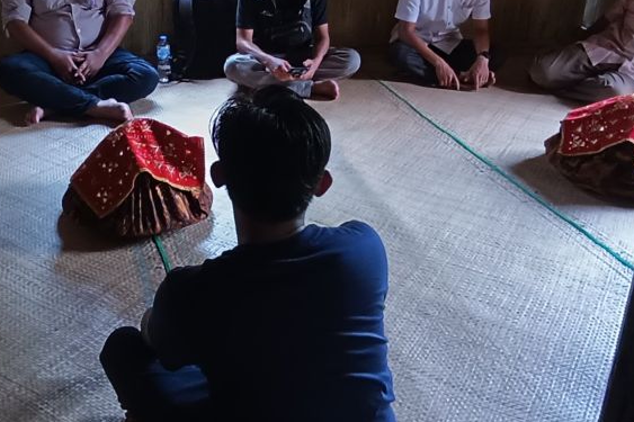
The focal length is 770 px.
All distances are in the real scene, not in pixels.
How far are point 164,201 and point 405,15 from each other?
2012 millimetres

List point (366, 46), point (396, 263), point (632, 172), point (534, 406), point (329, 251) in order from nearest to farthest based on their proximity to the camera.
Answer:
point (329, 251) < point (534, 406) < point (396, 263) < point (632, 172) < point (366, 46)

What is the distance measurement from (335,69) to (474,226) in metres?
1.50

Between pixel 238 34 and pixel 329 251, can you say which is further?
pixel 238 34

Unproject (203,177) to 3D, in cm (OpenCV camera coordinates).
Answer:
(-37, -11, 251)

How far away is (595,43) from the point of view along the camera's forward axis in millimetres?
3943

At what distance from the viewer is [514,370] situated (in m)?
1.99

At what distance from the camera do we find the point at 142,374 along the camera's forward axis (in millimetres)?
1599

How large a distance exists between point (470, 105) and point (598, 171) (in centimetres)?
93

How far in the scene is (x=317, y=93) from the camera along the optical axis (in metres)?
3.70

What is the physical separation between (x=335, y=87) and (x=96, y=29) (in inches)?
46.0

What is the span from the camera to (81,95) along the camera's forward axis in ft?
10.5

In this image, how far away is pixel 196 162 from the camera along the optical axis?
99.9 inches

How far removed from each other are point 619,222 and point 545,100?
125cm

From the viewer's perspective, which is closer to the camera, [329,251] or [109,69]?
[329,251]

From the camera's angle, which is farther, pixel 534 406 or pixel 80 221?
pixel 80 221

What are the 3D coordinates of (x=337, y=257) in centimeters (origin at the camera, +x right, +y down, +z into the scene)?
(3, 7, 122)

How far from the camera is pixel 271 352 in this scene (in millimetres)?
1232

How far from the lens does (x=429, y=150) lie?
317 centimetres

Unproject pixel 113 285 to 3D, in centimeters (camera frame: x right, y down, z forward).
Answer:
(-58, 21, 218)

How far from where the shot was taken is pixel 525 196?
2.86 m

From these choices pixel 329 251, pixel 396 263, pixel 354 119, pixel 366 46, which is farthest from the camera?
pixel 366 46

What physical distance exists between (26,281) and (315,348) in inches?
48.7
